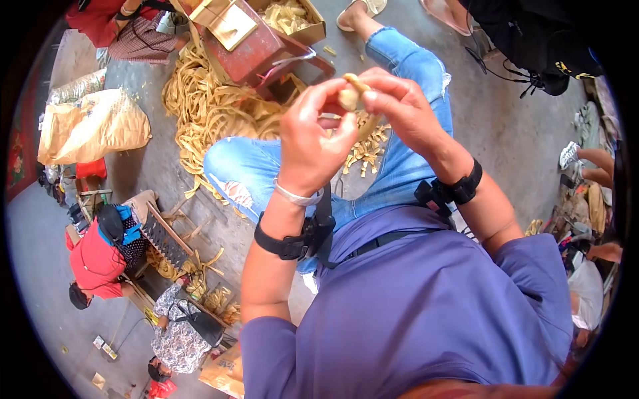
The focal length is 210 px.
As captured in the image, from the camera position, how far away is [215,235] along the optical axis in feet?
3.616

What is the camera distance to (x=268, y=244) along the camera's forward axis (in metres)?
0.236

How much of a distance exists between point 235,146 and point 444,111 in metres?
0.425

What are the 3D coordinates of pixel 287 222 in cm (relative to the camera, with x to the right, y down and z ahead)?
(-3.3, 2.9, 22.3)

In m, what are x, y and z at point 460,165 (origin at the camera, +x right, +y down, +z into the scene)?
(0.182, -0.039, 0.210)

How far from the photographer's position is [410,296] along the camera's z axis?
0.175 meters

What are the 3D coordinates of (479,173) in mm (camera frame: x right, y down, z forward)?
(219, -30, 210)

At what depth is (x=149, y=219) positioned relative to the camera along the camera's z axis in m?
0.753

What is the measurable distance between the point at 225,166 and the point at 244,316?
25.4cm

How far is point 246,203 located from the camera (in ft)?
1.199

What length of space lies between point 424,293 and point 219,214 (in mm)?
1051

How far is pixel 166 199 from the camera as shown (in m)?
1.057

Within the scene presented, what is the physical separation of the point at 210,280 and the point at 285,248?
4.559ft

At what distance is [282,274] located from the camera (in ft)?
0.852

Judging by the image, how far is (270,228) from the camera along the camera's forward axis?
230 mm

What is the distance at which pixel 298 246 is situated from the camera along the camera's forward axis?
243 mm

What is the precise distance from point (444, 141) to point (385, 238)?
18.6cm
